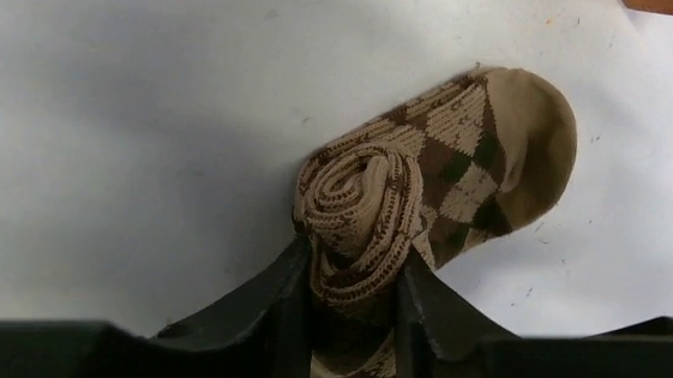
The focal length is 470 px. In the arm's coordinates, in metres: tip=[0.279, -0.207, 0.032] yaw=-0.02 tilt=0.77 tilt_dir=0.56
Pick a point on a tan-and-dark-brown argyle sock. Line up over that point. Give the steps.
Tan-and-dark-brown argyle sock: pixel (467, 162)
Going straight down, the gripper lands at: (317, 214)
Error right in the picture: about 0.054 m
Error up in the picture: about 0.012 m
Picture right, in the arm's axes = (cos(yaw), sin(yaw)) = (cos(-0.02), sin(-0.02)) = (1.000, -0.020)
Picture up, in the arm's axes = (-sin(yaw), cos(yaw)) = (0.020, 1.000)
Move = error right * picture right + error up * picture up = 0.054 * (1.000, -0.020) + 0.012 * (0.020, 1.000) = (0.054, 0.011) m
Target = tip + move = (0.279, -0.207) + (0.054, 0.011) = (0.333, -0.196) m
Length of the move = sqrt(0.054^2 + 0.011^2) = 0.055 m
Lined up already (within 0.02 m)? 0.055 >= 0.02, so no
